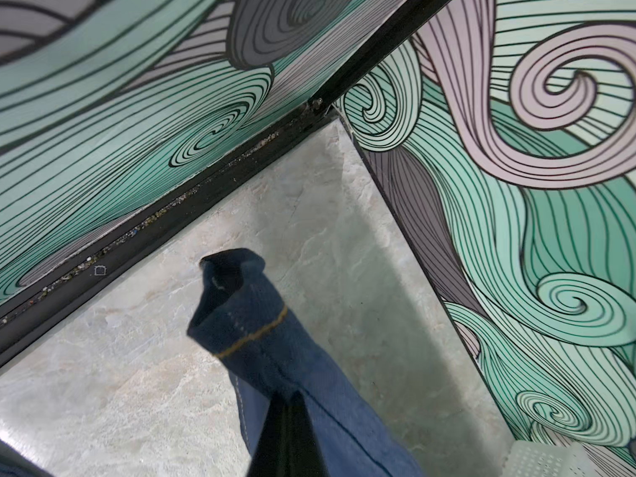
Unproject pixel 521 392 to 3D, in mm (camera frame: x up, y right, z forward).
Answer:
(-299, 415, 638)

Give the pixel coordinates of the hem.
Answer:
(247, 332)

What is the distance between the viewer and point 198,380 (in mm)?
327

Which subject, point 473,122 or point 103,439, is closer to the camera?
point 103,439

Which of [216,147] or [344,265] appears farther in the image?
[344,265]

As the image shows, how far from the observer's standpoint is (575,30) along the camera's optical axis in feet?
0.977

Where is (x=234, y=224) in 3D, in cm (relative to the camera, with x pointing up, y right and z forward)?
(1.7, -11.4, 36.6)

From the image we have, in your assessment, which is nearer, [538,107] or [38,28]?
[38,28]

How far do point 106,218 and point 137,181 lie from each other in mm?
81

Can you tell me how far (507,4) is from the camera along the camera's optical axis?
1.026 ft

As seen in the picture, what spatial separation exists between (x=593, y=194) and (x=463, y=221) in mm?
151

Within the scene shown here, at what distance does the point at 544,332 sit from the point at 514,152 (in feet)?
1.012

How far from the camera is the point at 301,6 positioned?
0.554 feet

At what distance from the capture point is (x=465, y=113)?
0.395m

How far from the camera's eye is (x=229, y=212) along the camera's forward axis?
0.364 metres

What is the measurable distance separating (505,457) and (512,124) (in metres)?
0.675

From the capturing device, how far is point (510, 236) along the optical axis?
460 mm

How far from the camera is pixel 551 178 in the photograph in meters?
0.383
